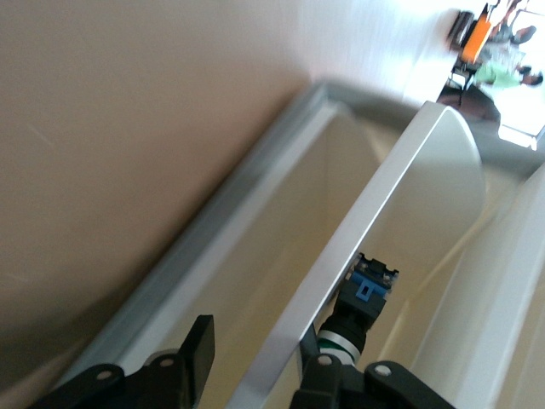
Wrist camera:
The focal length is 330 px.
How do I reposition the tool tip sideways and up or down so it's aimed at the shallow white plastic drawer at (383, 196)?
right by 0.06 m / up by 0.07 m
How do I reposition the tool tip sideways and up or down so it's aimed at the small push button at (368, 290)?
right by 0.06 m / up by 0.01 m
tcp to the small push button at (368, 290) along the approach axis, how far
approximately 0.02 m
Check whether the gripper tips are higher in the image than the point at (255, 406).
yes
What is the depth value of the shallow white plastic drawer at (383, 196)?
approximately 0.15 m
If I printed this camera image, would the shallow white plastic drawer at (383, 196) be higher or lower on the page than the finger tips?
higher
